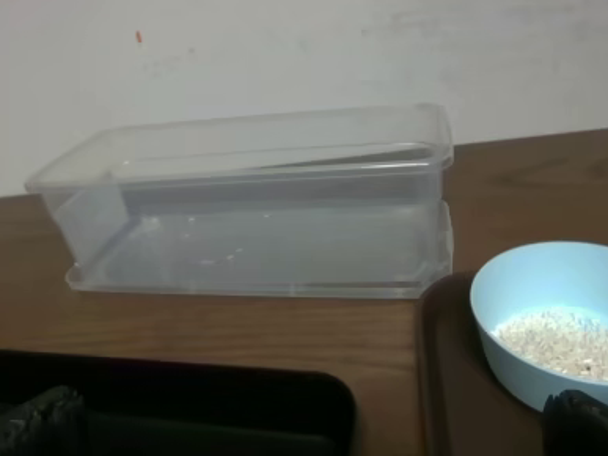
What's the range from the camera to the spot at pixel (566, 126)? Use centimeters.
About 58.6 cm.

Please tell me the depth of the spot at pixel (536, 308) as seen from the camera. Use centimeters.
I'd estimate 32.1 cm.

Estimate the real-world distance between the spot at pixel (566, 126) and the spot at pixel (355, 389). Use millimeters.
It comes to 446 mm.

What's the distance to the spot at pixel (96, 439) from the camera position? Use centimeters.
Depth: 29.9 cm.

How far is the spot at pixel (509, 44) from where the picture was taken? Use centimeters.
Maybe 54.4 cm.

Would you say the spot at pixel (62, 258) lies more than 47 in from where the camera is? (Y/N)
N.

